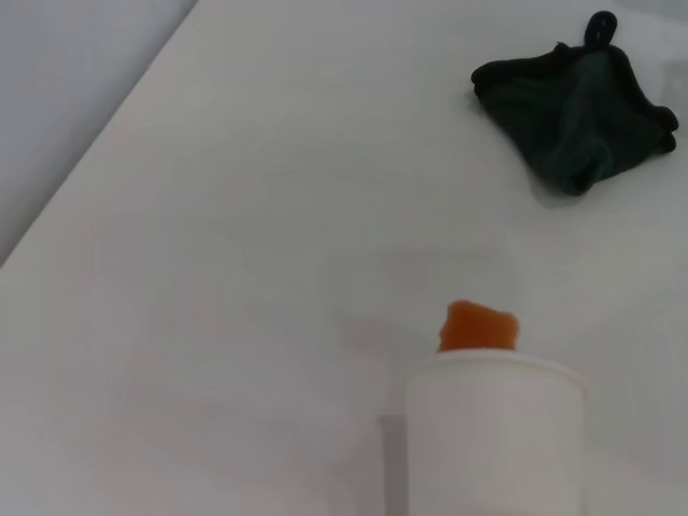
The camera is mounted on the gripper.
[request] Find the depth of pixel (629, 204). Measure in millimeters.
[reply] Approx. 357mm
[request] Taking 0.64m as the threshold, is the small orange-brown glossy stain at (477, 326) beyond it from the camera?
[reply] Nope
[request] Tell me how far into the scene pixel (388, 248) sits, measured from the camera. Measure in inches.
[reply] Approx. 14.2in
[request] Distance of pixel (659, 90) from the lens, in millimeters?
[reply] Approx. 412mm
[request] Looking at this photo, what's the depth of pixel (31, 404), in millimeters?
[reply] Approx. 326mm
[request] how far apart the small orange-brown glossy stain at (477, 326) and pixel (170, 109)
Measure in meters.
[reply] Approx. 0.277m
